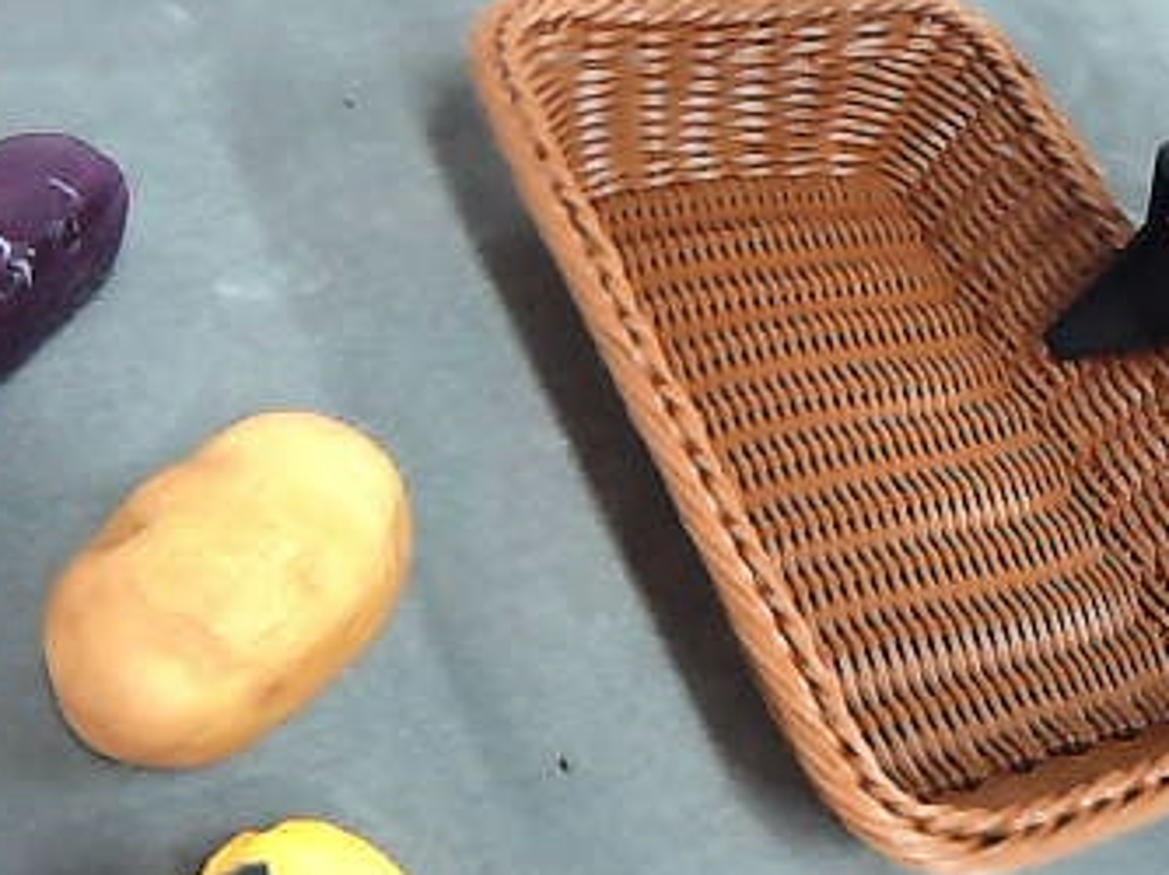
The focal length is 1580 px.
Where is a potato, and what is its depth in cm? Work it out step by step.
Pixel: (250, 568)
Endpoints: (82, 736), (374, 444)
Size in pixels = sqrt((374 - 82)^2 + (736 - 444)^2) = 413 px
Physical size: about 9.0 cm
Depth = focal length * physical size / size in pixels = 1580 * 9.0 / 413 = 34.4 cm
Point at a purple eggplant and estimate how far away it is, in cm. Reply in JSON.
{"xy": [15, 236], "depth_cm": 39.2}
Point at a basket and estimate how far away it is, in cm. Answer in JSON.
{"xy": [1044, 600], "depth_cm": 48.1}
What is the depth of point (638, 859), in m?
0.400
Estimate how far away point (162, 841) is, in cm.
36.1
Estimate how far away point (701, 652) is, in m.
0.440
